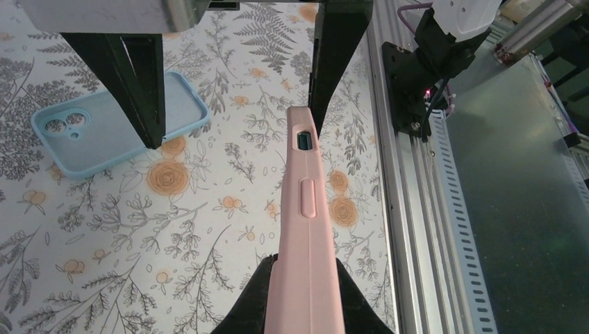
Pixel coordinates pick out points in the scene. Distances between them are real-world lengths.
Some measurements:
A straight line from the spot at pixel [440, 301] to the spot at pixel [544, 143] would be 503 mm long.
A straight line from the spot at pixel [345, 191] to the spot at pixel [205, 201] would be 173 mm long.
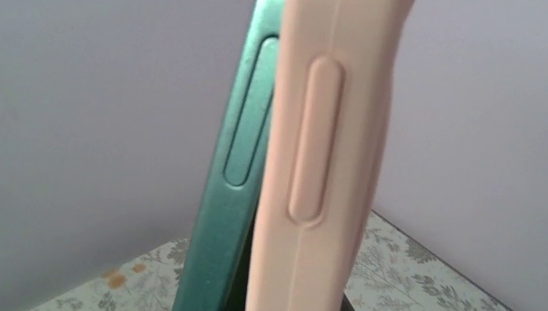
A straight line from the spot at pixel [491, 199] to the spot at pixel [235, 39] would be 477 mm long.
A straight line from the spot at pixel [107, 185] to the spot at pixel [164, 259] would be 158 mm long.
